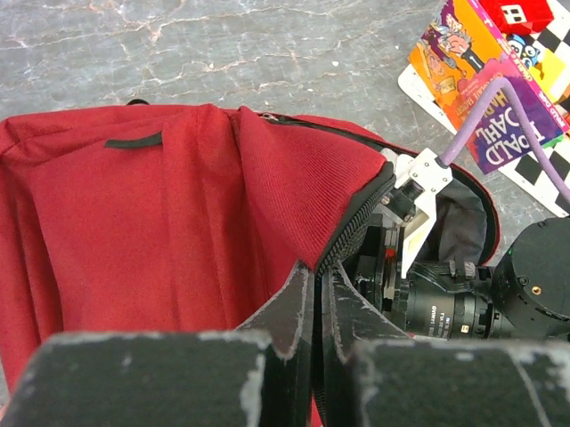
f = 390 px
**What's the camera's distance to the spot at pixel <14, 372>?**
33.6 cm, roughly.

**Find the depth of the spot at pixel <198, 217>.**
I'd estimate 29.6 cm.

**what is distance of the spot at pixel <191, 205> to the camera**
29.5 cm.

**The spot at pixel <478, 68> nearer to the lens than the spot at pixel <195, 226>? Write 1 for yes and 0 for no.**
0

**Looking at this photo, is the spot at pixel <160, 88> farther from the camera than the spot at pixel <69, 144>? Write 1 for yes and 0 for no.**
1

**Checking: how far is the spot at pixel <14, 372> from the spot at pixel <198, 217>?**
About 20.4 cm apart.

